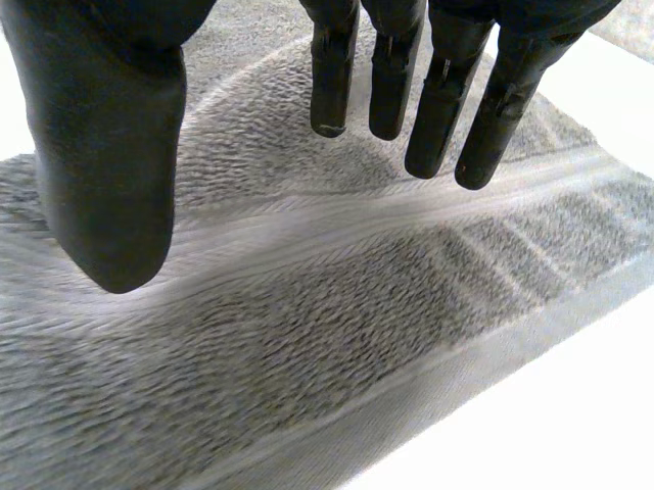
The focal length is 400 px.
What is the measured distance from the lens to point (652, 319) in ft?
0.64

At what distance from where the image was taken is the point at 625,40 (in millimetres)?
575
